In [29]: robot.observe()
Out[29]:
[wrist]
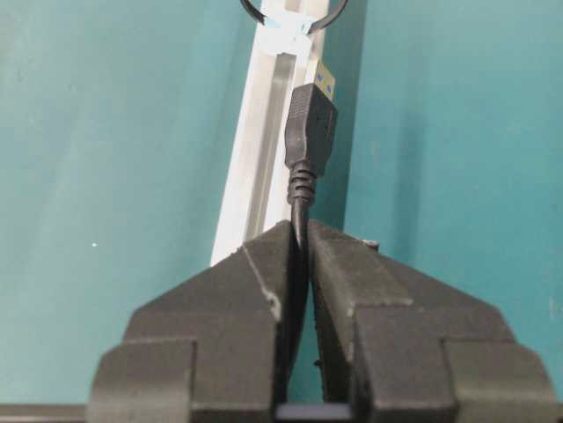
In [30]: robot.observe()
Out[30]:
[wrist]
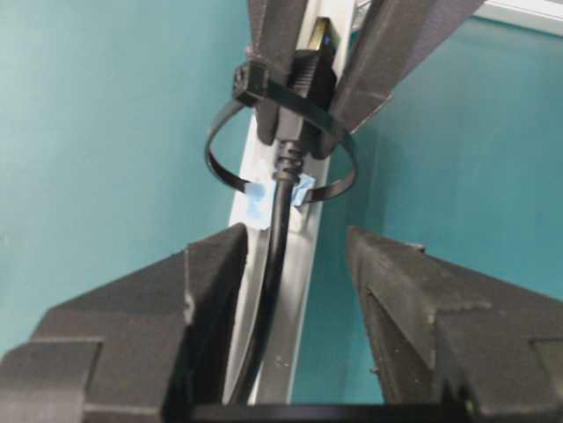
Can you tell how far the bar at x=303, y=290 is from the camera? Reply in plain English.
The bar at x=303, y=290 appears at a camera distance of 7.2 in.

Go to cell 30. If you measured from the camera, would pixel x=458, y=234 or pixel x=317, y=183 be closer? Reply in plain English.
Of pixel x=458, y=234 and pixel x=317, y=183, the camera is closer to pixel x=317, y=183.

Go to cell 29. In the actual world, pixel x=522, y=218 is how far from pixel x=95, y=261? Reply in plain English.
As the crow flies, pixel x=522, y=218 to pixel x=95, y=261 is 7.1 in.

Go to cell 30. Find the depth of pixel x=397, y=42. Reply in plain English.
The distance between the lens and pixel x=397, y=42 is 5.6 in.

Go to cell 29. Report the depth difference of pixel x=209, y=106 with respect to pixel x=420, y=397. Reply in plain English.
The extra depth of pixel x=209, y=106 over pixel x=420, y=397 is 7.8 in.

